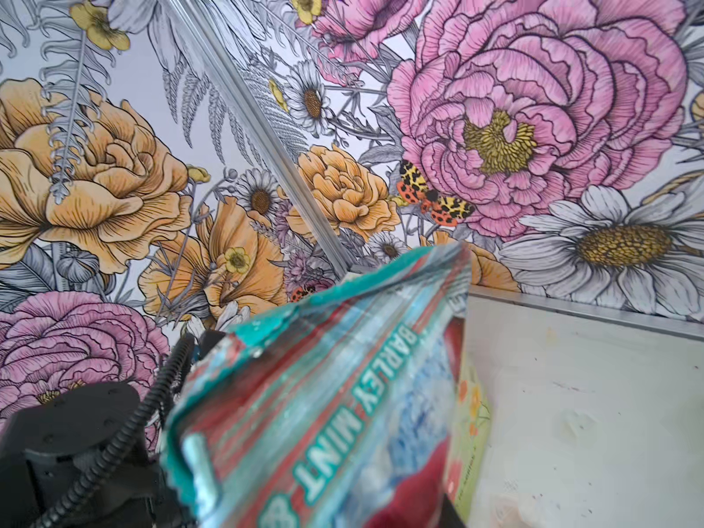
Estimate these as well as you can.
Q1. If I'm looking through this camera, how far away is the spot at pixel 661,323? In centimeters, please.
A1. 46.0 cm

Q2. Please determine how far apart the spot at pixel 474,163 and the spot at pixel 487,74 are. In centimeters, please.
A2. 11.9 cm

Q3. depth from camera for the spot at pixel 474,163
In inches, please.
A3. 18.5 in

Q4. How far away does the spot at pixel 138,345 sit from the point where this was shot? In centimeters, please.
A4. 56.1 cm

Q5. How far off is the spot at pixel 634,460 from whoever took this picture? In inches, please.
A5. 14.3 in

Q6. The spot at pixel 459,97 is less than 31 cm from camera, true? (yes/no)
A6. No

